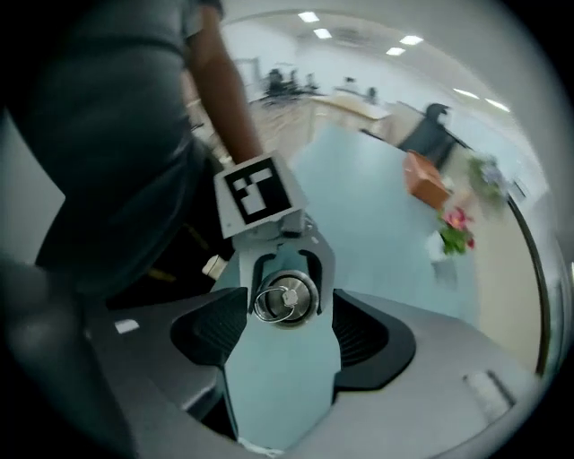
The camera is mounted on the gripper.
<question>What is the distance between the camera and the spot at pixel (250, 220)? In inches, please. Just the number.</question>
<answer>4.6</answer>
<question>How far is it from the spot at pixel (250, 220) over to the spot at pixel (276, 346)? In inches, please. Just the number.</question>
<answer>8.8</answer>
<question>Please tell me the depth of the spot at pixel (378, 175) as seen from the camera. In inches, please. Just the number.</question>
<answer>16.8</answer>
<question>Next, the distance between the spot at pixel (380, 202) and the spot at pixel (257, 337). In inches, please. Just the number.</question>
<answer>17.9</answer>
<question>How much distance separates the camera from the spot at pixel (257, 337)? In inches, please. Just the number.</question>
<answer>7.5</answer>
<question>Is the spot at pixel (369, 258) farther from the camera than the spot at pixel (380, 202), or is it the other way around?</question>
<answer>spot at pixel (380, 202)</answer>
